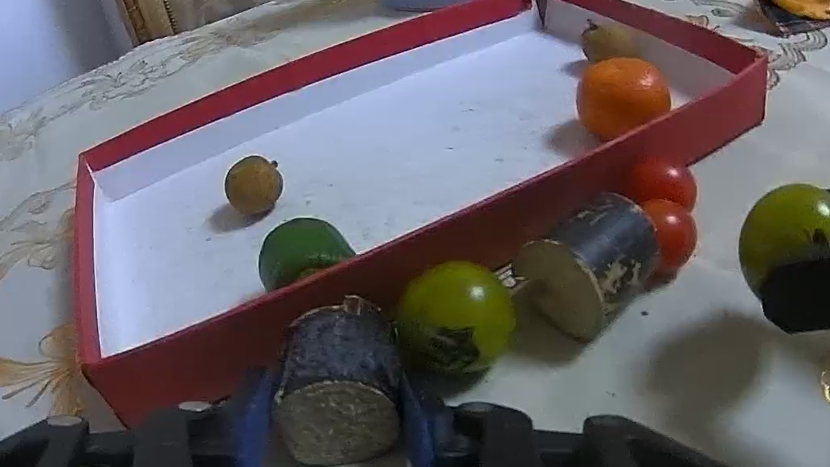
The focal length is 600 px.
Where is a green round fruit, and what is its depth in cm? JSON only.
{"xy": [455, 320], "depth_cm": 15.6}
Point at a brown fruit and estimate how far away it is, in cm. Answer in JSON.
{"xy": [255, 186], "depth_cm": 25.7}
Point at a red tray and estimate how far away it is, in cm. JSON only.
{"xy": [473, 83], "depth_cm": 33.0}
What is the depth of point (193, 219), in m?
0.282
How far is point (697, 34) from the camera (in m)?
0.262
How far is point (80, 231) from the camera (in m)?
0.237
